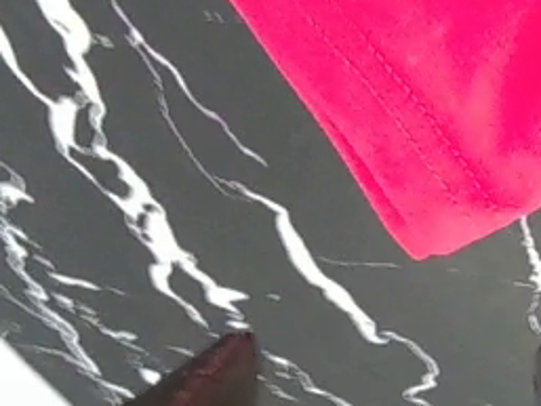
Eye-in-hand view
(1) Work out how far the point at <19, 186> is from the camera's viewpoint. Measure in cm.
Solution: 28.7 cm
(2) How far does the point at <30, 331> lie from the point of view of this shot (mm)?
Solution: 325 mm
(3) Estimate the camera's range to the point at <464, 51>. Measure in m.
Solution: 0.179 m
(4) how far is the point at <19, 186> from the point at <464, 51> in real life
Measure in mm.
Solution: 167 mm
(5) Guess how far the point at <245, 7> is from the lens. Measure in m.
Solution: 0.200 m
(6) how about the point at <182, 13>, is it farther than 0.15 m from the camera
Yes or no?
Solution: yes
